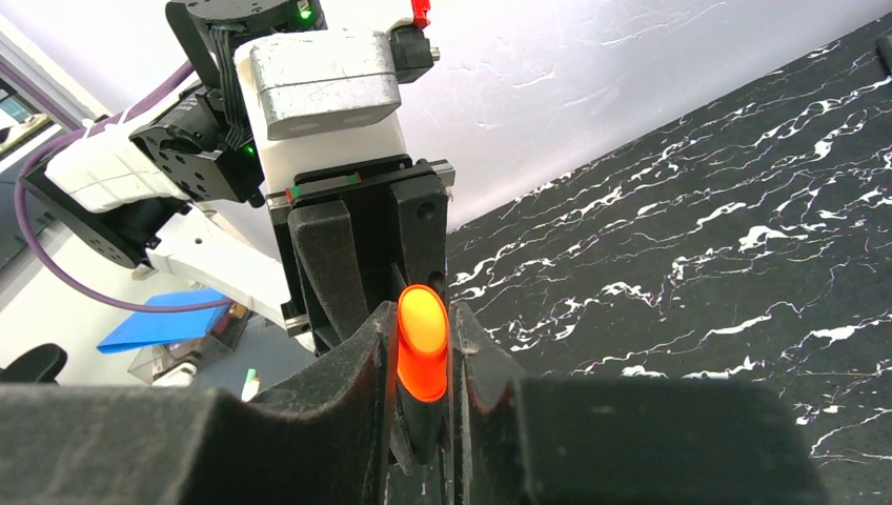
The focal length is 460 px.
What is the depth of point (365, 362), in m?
0.09
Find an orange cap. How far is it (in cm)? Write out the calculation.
Location: (422, 320)
Edges: (422, 285), (422, 401)
Apparent span = 401 - 285 = 116 px
Actual span ~ 3.8 cm
Distance from the camera = focal length * actual span / apparent span = 460 * 3.8 / 116 = 15.1 cm
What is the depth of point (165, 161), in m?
0.27
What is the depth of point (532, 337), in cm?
52.5
